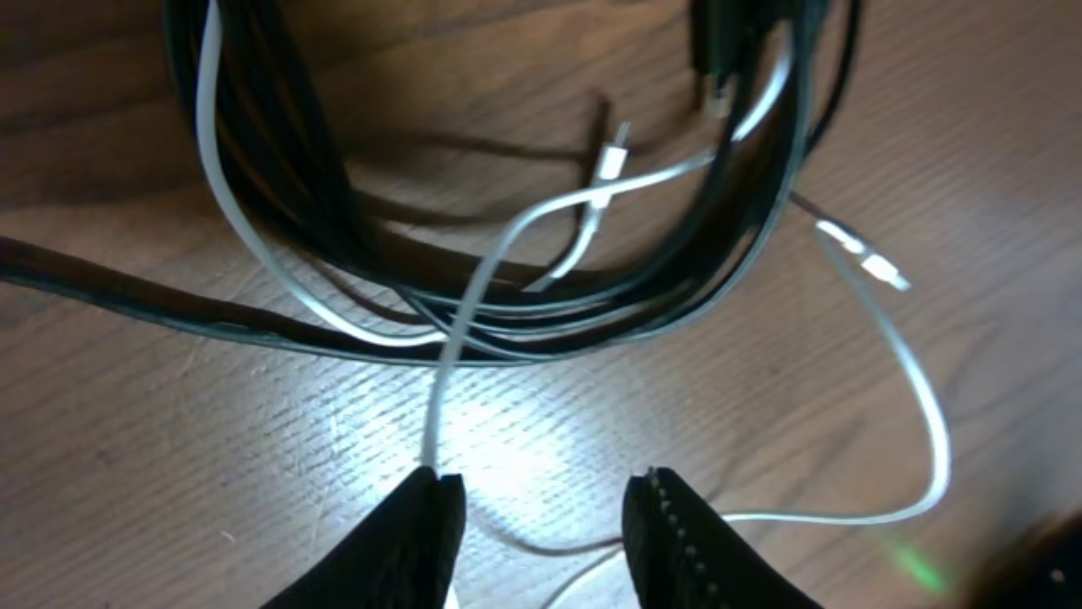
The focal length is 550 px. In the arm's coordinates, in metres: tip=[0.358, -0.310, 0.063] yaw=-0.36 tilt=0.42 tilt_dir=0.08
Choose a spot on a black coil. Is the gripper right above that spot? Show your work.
Black coil: at (278, 153)
Going straight down, the gripper lands at: (451, 362)
Error right in the image ≈ -0.038 m
Error up in the image ≈ 0.056 m
Image right, in the arm's axes = (cos(yaw), sin(yaw)) = (cos(-0.36), sin(-0.36)) = (0.936, -0.352)
Image up, in the arm's axes = (-sin(yaw), cos(yaw)) = (0.352, 0.936)
Move = error right × image right + error up × image up = -0.038 × (0.936, -0.352) + 0.056 × (0.352, 0.936) = (-0.016, 0.066) m
New position = tip + move = (0.358, -0.310) + (-0.016, 0.066) = (0.342, -0.244) m
Distance to move = √((-0.016)² + 0.066²) = 0.068 m
Lined up (within 0.02 m)? 0.068 ≥ 0.02, so no
